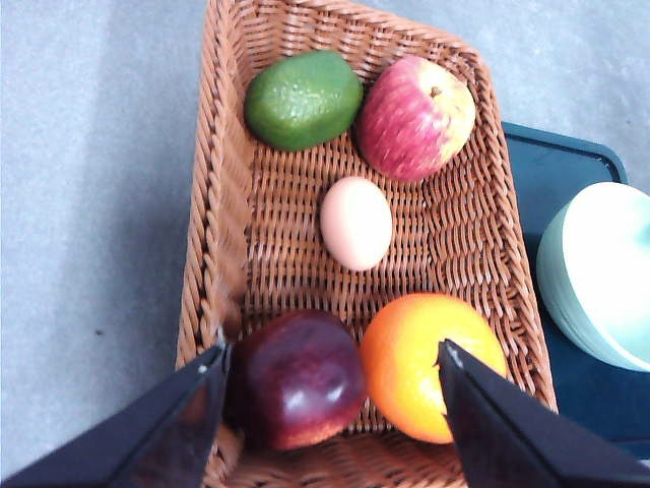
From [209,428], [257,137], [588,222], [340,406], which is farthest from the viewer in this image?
[588,222]

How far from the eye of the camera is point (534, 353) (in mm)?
262

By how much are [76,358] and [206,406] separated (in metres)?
0.164

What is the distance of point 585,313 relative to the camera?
29.4 centimetres

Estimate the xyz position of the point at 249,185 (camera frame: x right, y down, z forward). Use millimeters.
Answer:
(-55, -36, 286)

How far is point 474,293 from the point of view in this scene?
29.2 centimetres

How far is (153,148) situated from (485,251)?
0.714ft

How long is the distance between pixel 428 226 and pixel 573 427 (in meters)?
0.251

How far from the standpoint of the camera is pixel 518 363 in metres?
0.265

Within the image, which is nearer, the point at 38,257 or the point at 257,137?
the point at 38,257

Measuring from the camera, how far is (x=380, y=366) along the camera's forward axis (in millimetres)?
232

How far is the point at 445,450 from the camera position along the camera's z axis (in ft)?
0.829

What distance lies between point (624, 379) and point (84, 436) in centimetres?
39.5

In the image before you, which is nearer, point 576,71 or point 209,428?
point 209,428

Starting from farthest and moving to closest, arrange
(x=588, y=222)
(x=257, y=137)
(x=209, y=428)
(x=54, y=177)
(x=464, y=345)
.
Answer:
1. (x=588, y=222)
2. (x=257, y=137)
3. (x=54, y=177)
4. (x=464, y=345)
5. (x=209, y=428)

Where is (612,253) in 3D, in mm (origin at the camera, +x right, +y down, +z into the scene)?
(221, 8, 374)

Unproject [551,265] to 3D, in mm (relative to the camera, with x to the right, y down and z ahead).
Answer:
(145, 15, 315)

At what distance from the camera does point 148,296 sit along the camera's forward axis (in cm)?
25.6

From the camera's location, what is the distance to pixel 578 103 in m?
0.466

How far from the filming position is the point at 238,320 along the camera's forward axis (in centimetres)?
24.9

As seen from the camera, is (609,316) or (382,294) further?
(609,316)

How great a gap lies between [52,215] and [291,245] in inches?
5.21

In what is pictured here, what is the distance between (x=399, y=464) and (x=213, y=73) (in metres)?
0.223
